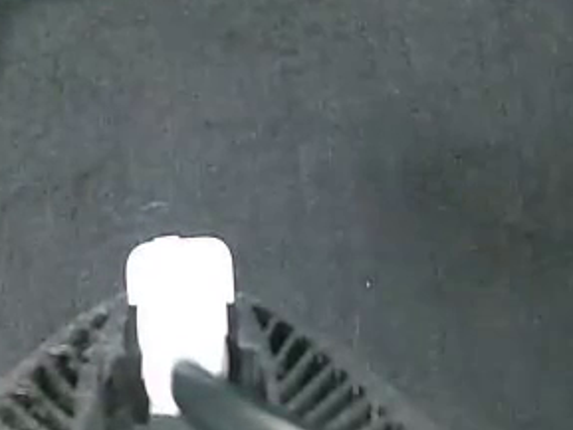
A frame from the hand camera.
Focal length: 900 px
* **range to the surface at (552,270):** 23 centimeters
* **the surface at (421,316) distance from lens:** 23 centimeters
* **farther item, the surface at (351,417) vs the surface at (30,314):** the surface at (30,314)
